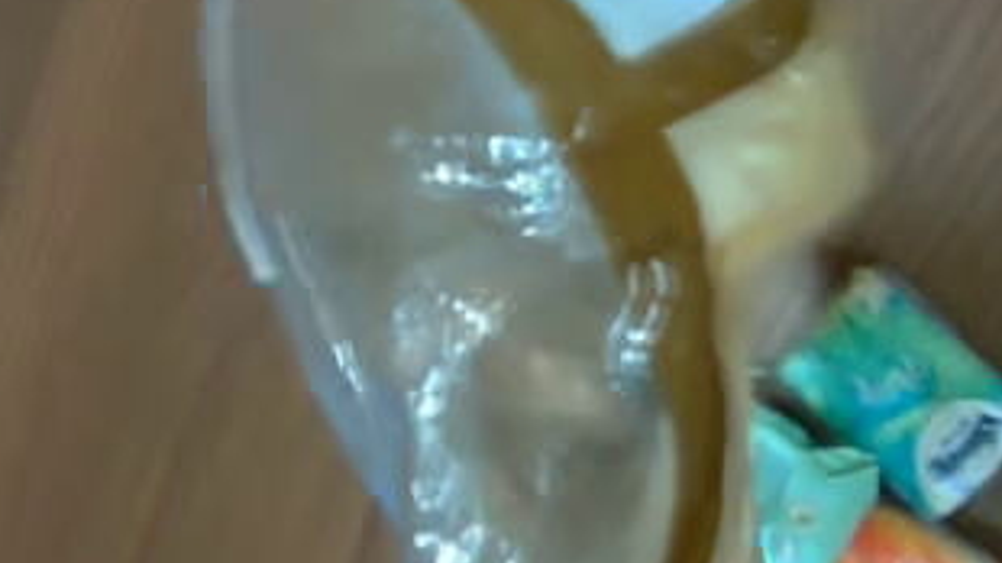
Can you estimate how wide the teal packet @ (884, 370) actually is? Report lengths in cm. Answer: 4.9 cm
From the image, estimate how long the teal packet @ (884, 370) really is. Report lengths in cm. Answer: 7.6 cm
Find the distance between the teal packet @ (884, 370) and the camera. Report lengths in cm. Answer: 35.2 cm
